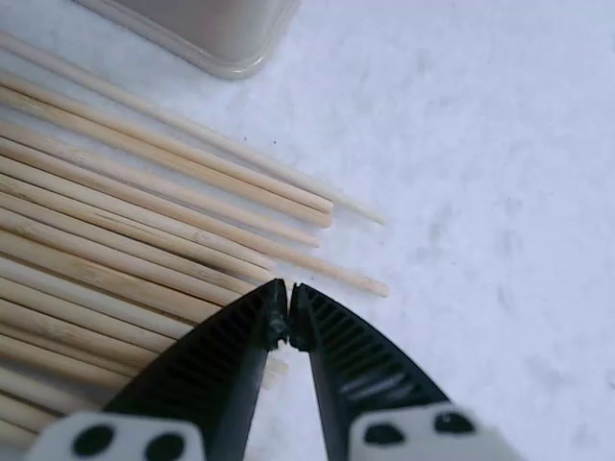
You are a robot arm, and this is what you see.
1. distance camera the point at (590, 258)
[A] 13 cm [B] 8 cm [C] 5 cm [D] 22 cm
[D]
2. How far is the point at (510, 104) from where the picture was taken?
[A] 16 cm [B] 23 cm
[B]
3. Is the gap between the camera and the point at (400, 192) smaller than 9 cm?
[A] Yes [B] No
[B]
4. How far does the camera sit from the point at (581, 71)?
[A] 48 cm [B] 25 cm
[B]
